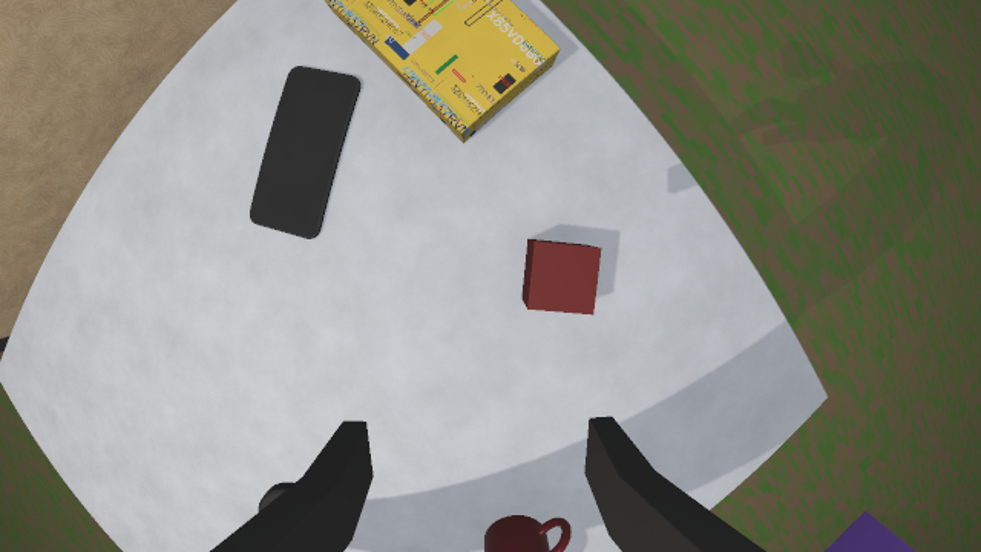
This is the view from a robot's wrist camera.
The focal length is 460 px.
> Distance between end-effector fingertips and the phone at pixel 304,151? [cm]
The fingertips are 38.1 cm from the phone at pixel 304,151.
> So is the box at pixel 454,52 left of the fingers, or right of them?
Left, no doubt.
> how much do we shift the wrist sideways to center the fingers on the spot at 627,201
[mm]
I'd say 144 mm right.
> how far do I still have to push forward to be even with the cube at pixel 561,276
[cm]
27.1 cm forward.
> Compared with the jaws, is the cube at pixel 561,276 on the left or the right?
Right!
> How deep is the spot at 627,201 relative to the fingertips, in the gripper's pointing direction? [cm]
Estimated 32.9 cm.
